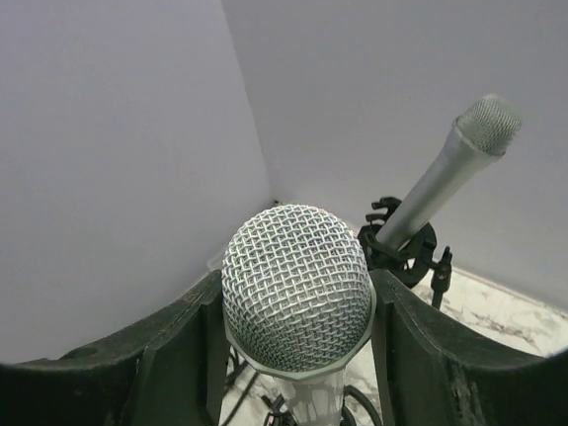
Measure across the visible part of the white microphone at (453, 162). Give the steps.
Actual size ~ 18.0 cm
Edge pixels: (377, 239), (511, 105)
Size in pixels = sqrt((511 - 377)**2 + (239 - 105)**2) = 190 px
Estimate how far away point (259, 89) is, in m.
0.772
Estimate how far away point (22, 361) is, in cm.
58.9
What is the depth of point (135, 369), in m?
0.067
